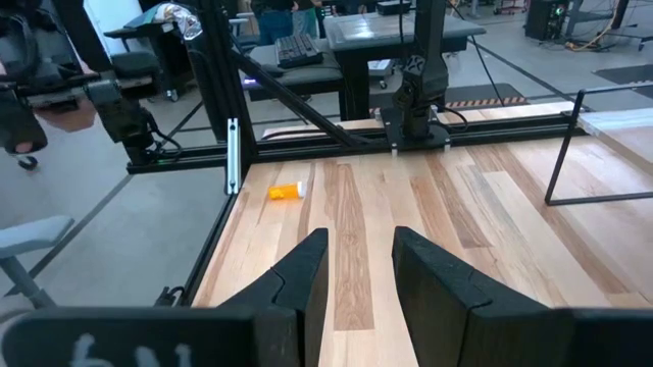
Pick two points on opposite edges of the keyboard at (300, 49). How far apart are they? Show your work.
Real span ≈ 14.1 cm
Edge pixels: (277, 54), (315, 47)
Span in pixels = √((315 - 277)² + (54 - 47)²) = 39 px
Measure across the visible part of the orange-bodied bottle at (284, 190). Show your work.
Real span ≈ 6.7 cm
Edge pixels: (268, 191), (305, 189)
Span in pixels = √((305 - 268)² + (191 - 189)²) = 37 px
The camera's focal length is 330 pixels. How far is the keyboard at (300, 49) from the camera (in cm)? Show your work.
Depth = focal length · real span / span in pixels = 330 · 14.1 / 39 = 119.3 cm
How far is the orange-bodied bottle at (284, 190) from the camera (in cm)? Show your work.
Depth = focal length · real span / span in pixels = 330 · 6.7 / 37 = 59.8 cm
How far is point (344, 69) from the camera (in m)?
1.111
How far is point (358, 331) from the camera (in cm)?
37.0
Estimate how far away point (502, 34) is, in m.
4.959
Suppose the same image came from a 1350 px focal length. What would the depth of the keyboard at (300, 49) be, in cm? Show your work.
Depth = focal length · real span / span in pixels = 1350 · 14.1 / 39 = 488.1 cm
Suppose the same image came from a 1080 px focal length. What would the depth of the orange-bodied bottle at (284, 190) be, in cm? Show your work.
Depth = focal length · real span / span in pixels = 1080 · 6.7 / 37 = 195.6 cm
